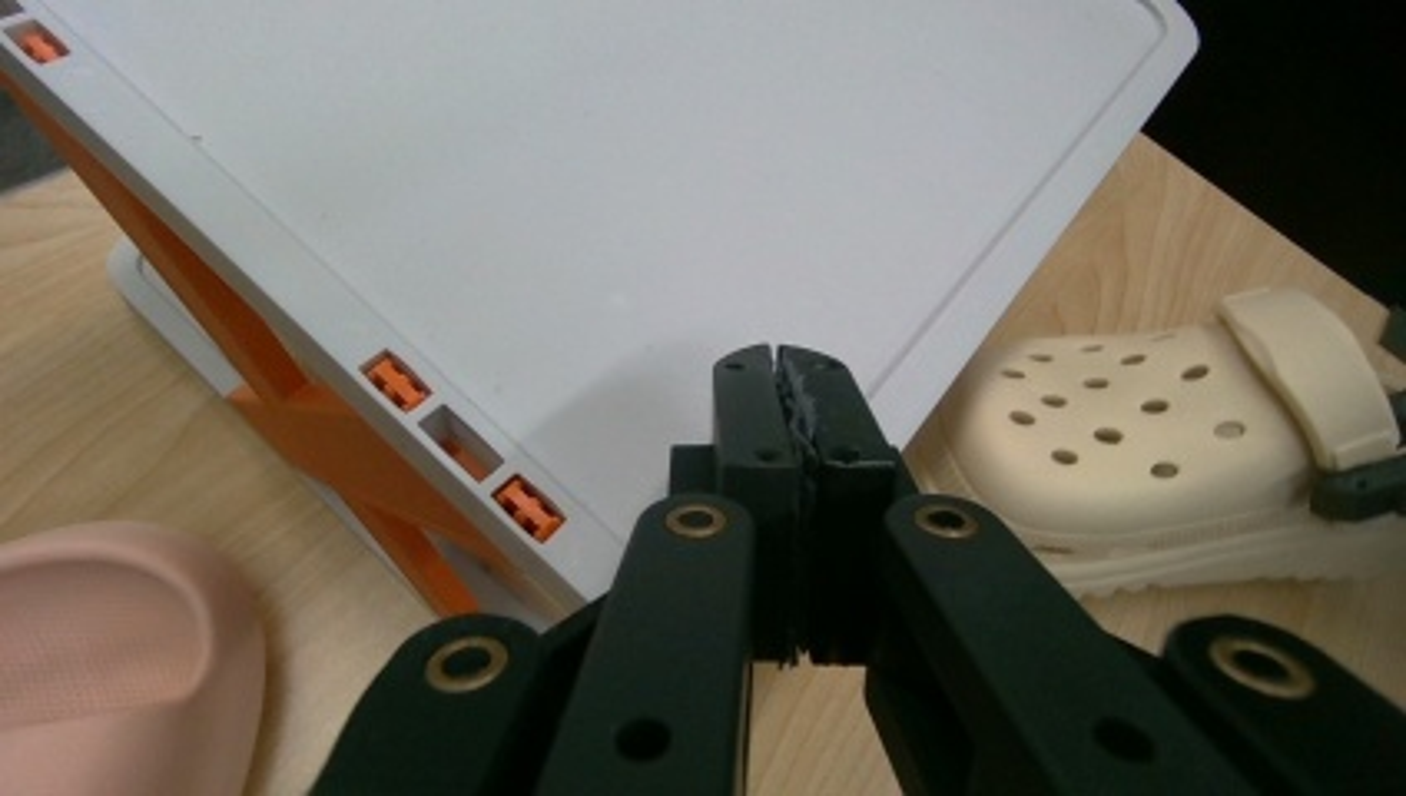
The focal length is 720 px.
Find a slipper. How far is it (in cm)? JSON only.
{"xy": [1145, 446], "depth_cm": 24.9}
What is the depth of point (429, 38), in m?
0.133
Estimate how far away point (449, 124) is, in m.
0.126
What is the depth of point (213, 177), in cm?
10.1
